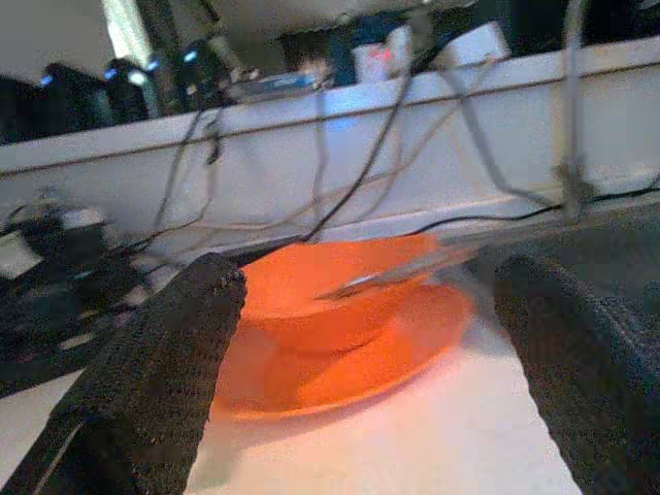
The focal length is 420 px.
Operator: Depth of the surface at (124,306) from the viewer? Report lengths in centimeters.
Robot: around 48.7 cm
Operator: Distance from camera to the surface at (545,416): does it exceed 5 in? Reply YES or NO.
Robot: NO
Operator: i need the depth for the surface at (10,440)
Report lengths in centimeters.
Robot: around 27.8 cm
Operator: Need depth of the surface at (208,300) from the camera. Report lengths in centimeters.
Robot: around 8.3 cm
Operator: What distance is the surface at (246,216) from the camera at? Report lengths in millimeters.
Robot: around 628 mm
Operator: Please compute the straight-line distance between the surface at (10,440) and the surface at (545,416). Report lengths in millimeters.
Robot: around 340 mm
